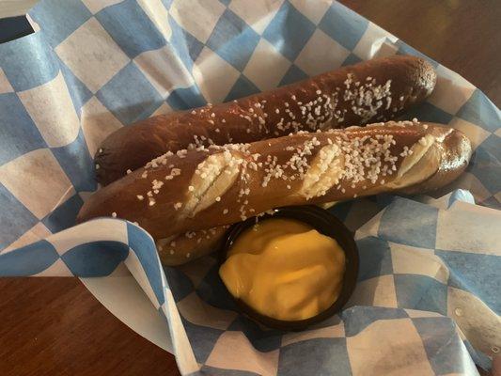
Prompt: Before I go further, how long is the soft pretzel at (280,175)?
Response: roughly 18.0 cm

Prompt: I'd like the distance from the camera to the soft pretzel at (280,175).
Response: roughly 36.6 cm

